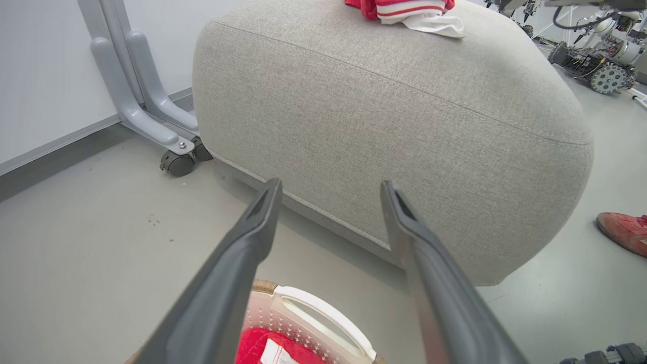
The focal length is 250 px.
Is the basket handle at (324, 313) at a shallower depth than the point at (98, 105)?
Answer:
yep
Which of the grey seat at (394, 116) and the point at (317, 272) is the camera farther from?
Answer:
point at (317, 272)
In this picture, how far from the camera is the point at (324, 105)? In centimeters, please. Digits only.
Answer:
28.3
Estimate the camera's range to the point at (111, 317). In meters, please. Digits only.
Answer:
0.328
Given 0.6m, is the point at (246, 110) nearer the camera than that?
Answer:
yep
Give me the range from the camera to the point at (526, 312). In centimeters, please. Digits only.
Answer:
42.6
